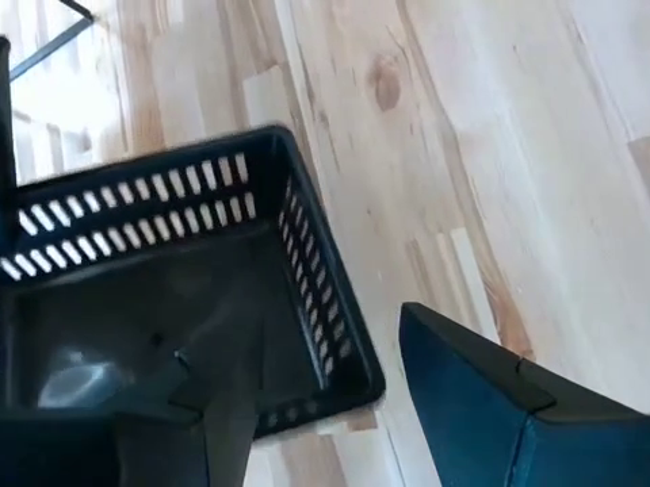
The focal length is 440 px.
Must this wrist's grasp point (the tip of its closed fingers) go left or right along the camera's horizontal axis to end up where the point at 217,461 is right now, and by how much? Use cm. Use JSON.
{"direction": "left", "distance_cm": 2.0}

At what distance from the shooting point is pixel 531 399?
6.3 centimetres

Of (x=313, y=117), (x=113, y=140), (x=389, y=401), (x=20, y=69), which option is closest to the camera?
(x=389, y=401)

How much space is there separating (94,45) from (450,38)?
0.362 meters

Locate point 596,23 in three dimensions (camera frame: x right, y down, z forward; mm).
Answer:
(161, -130, 268)

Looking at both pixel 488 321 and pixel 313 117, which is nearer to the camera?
pixel 488 321

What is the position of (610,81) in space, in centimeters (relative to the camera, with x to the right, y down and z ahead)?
(16.5, -9.4, 26.2)

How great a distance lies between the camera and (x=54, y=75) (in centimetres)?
46.5

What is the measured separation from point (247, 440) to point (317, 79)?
11.91 inches

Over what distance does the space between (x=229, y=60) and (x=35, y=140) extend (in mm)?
261

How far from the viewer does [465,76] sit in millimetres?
294

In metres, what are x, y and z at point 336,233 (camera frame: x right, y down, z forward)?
(0.008, -0.007, 0.320)

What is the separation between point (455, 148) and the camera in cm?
29.2

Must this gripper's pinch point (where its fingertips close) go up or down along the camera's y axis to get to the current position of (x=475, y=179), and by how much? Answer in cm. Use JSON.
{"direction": "up", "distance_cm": 6.1}

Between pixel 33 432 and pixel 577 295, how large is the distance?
0.926ft

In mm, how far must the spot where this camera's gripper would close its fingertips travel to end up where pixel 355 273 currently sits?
202

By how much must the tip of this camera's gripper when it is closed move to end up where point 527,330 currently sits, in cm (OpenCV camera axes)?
(11.6, 3.2, 15.7)

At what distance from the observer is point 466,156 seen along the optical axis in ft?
0.949

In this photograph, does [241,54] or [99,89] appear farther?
[99,89]

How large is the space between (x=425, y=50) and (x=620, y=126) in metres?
0.129

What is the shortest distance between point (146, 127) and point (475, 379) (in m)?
0.404

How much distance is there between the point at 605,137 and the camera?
0.260 meters

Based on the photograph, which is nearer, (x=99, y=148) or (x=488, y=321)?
(x=488, y=321)

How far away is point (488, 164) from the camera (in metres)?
0.284

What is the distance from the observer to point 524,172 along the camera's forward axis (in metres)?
0.275

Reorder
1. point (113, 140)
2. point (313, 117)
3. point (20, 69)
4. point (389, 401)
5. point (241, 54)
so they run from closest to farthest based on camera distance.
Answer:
1. point (389, 401)
2. point (313, 117)
3. point (241, 54)
4. point (113, 140)
5. point (20, 69)

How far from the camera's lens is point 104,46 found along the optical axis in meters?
0.436
